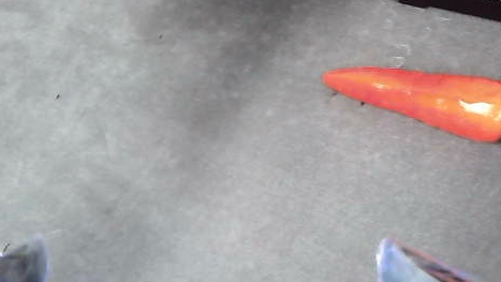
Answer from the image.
Input: how far from the orange-red carrot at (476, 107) are the gripper tips right now
I need it in centimeters. Reply in plain English.
Output: 25.8 centimeters in a straight line.
